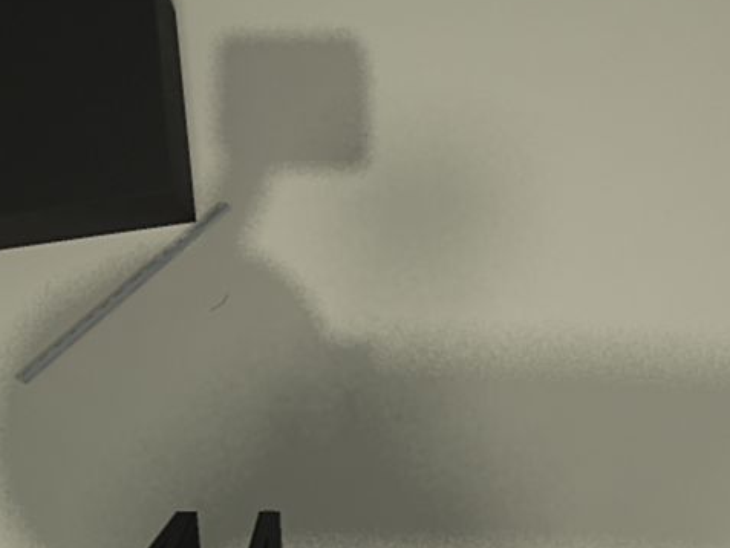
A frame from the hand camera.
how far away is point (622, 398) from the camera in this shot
211 millimeters

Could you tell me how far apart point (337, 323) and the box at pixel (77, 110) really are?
100 millimeters

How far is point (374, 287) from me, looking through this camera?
219 millimeters

